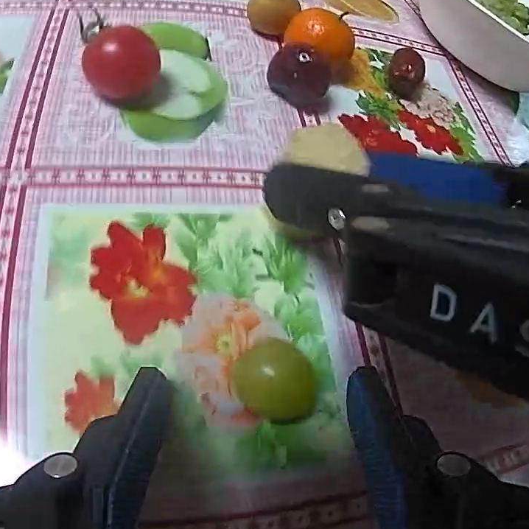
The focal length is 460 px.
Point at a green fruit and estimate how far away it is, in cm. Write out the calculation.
Pixel: (272, 378)
Edge pixels: (248, 350), (306, 416)
Span in the image = √((306 − 248)² + (416 − 350)²) = 88 px
Real span ≈ 2.6 cm
Depth = focal length × real span ÷ span in the image = 460 × 2.6 ÷ 88 = 13.6 cm
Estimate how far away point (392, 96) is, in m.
0.228
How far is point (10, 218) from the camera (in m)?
0.139
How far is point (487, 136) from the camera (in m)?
0.236
